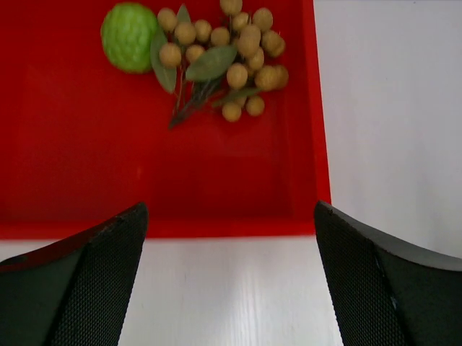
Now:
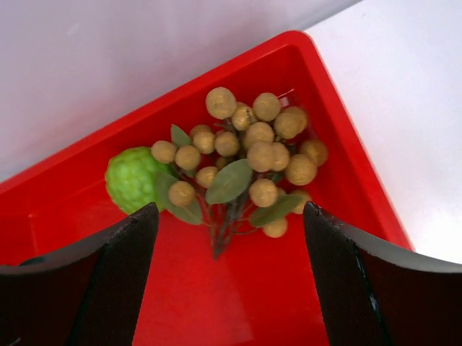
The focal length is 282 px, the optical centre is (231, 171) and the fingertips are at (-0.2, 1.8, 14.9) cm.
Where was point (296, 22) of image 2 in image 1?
out of view
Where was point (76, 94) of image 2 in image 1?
out of view
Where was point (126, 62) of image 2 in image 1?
out of view
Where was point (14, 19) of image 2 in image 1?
out of view
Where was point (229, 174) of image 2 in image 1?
[214, 56]
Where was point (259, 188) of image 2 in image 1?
[236, 67]
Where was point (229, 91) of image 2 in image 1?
out of view
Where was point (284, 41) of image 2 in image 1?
out of view
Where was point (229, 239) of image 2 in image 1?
[189, 115]
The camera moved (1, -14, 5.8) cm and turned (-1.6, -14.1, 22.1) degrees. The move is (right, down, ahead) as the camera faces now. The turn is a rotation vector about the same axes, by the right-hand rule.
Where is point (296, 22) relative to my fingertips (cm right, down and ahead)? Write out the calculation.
In image 1: out of view, so can't triangulate
Estimated depth ~ 31.3 cm
Right of the camera ~ 7.2 cm
Down from the camera ~ -16.7 cm
From the fingertips = (right, down, depth) - fingertips = (7.2, -16.7, 31.3) - (-0.2, 1.8, 14.9) = (7.4, -18.5, 16.4) cm
If I closed now, would that point be between the fingertips? no
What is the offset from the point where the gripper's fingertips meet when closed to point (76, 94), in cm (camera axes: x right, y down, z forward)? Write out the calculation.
In image 1: out of view, so can't triangulate
Estimated depth ~ 29.9 cm
Right of the camera ~ -16.6 cm
Down from the camera ~ -8.3 cm
From the fingertips = (right, down, depth) - fingertips = (-16.6, -8.3, 29.9) - (-0.2, 1.8, 14.9) = (-16.4, -10.1, 15.0) cm
If I closed now, would that point be between the fingertips? no
